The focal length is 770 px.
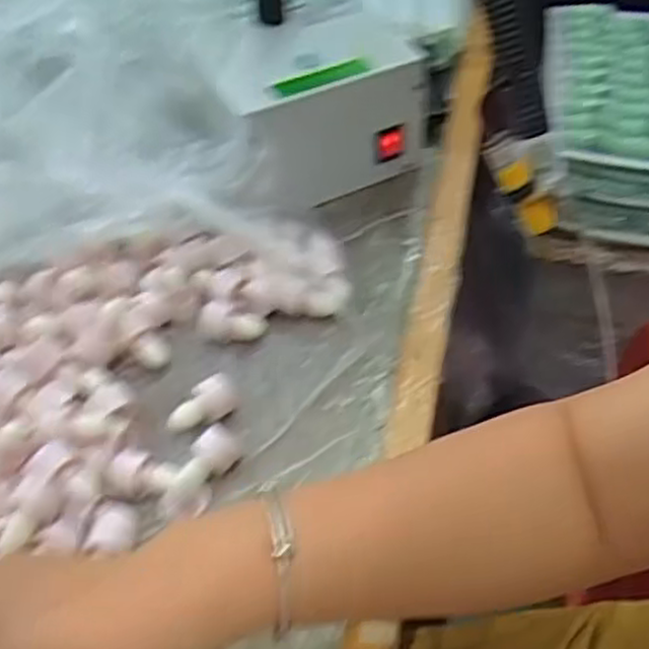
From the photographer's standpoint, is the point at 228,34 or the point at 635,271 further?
the point at 635,271

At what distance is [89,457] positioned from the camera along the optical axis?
1.580 ft

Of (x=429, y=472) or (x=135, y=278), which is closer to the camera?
(x=429, y=472)

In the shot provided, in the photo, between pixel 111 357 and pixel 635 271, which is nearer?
pixel 111 357

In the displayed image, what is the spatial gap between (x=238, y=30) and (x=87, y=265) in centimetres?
22.1

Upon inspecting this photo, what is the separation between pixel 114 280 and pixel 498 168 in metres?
0.286

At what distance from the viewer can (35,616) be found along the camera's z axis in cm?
27.4

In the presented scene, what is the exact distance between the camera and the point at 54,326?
54.1cm

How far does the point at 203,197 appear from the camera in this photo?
57.5 centimetres

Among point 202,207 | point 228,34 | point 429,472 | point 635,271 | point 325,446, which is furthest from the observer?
point 635,271

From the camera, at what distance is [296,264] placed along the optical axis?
0.574 meters

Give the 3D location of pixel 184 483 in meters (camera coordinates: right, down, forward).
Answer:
(-0.085, 0.099, 0.480)

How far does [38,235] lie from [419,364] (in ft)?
0.903

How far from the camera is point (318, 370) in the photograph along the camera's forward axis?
538mm

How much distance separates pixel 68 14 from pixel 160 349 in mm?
263

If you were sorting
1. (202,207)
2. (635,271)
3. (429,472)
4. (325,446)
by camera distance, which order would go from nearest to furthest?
(429,472) < (325,446) < (202,207) < (635,271)

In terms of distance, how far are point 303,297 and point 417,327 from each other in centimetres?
8.6

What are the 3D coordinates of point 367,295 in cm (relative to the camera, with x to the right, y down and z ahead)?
(3.4, -2.1, 58.7)

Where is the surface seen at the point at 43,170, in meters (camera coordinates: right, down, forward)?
(-0.192, -0.104, 0.570)

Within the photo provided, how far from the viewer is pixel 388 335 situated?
1.830 feet

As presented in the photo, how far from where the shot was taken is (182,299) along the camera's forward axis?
1.879 feet

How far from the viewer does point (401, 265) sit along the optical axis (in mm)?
615

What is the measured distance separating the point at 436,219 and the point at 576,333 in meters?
0.467
